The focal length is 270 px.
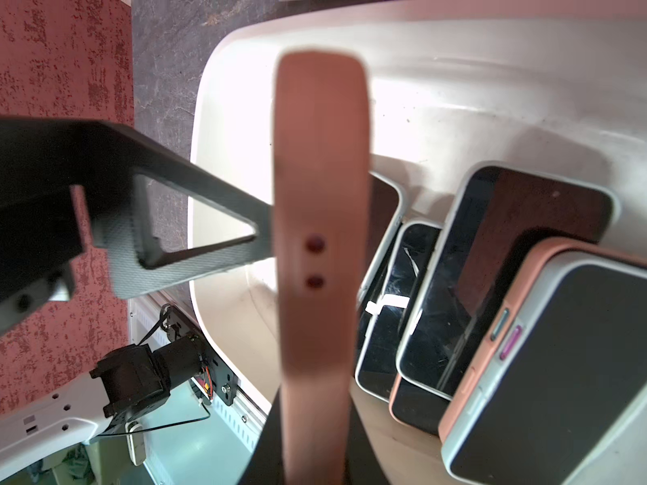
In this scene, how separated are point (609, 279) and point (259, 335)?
282mm

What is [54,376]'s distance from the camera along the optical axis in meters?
0.579

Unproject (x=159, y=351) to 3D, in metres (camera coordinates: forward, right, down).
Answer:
(0.414, -0.256, 0.159)

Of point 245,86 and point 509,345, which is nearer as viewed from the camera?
point 509,345

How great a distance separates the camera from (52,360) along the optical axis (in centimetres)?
56.5

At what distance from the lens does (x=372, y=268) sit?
0.217 metres

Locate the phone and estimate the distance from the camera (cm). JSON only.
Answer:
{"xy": [383, 214], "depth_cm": 21.2}

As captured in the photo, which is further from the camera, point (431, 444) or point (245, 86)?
point (245, 86)

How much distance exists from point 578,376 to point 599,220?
83 millimetres

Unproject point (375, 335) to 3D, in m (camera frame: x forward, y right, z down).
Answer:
(0.227, 0.042, 0.071)

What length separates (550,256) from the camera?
0.153 m

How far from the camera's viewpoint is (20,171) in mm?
76

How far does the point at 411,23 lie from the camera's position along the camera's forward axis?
0.433 ft

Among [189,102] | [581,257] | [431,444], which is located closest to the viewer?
[581,257]

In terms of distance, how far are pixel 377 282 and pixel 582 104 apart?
0.155 metres

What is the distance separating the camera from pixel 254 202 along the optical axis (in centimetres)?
11.0

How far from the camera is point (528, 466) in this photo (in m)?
0.187

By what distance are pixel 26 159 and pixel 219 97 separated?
19.7 cm
